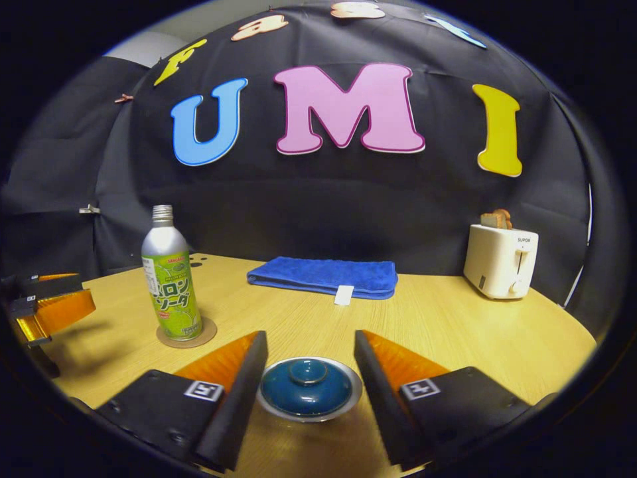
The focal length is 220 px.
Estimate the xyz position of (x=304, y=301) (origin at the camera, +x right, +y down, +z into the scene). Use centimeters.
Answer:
(-2.7, 14.5, 41.9)

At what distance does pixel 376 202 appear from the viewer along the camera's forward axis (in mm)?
547

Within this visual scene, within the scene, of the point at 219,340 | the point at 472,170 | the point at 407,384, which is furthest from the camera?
the point at 472,170

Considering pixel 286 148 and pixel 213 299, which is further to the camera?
pixel 286 148

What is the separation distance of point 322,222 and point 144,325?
52.5 cm

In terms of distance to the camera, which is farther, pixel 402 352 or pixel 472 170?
pixel 472 170

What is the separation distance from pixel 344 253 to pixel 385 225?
156 mm

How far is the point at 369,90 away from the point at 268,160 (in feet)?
1.222

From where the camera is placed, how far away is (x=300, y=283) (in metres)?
0.483

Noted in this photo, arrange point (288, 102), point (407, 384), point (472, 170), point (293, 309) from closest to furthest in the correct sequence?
point (407, 384) → point (293, 309) → point (472, 170) → point (288, 102)

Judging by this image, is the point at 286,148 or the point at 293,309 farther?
the point at 286,148

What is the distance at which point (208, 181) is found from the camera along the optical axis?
64.1cm

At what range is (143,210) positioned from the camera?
752 millimetres

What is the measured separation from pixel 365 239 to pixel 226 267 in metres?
0.444

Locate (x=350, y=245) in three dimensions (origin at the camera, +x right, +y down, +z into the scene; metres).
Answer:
(0.094, 0.021, 0.612)

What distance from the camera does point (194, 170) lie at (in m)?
0.634

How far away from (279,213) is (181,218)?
0.453 metres

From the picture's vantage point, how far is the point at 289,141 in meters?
0.534

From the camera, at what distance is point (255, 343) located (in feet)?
0.390

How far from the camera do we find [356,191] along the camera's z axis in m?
0.550

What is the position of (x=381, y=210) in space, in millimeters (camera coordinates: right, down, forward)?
(169, -89, 551)

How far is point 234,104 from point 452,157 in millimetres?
661

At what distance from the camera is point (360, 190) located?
1.792 feet
